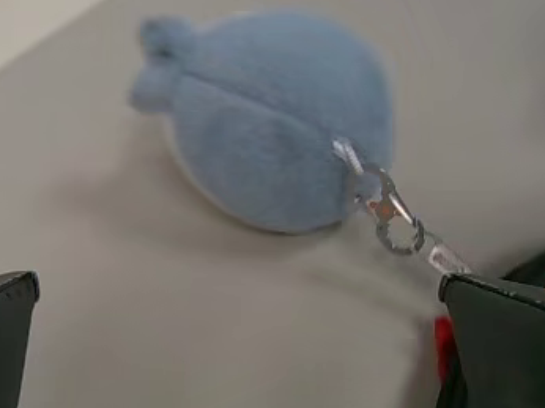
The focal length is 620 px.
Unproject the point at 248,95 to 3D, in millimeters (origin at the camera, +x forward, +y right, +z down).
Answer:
(208, -9, -36)

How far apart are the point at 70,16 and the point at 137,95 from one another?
218mm

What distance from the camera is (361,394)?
0.624 ft

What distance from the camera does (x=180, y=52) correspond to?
0.21 meters

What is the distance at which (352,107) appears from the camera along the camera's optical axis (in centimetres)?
21.0

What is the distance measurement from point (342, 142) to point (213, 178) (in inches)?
1.83

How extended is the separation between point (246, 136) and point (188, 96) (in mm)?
24

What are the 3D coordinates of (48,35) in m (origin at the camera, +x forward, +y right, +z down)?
(0.386, -0.143, -0.108)

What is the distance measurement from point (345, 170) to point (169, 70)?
0.07 metres

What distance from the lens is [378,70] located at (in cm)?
22.0

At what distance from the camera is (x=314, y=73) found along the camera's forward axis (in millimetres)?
209

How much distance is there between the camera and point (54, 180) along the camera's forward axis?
27.3cm

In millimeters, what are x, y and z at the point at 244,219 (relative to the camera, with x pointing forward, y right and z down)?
(233, -11, 6)

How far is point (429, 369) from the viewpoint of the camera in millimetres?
196

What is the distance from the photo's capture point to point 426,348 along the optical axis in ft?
0.66

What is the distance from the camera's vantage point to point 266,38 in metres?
0.21
